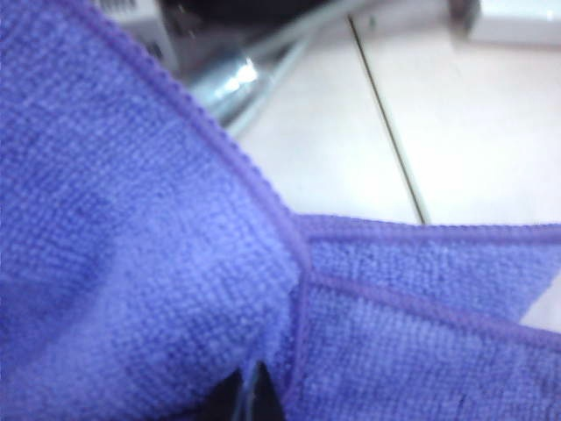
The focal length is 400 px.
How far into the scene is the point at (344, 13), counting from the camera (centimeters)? Around 13.1 centimeters.
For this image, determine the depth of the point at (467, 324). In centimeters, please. Roughly 10.2 centimeters.
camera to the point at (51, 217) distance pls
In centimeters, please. Close to 9.4 centimeters.
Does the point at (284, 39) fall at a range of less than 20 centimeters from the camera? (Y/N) Y
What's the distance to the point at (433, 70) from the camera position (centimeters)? Maybe 12.5 centimeters.
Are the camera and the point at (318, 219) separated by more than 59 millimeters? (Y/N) Y
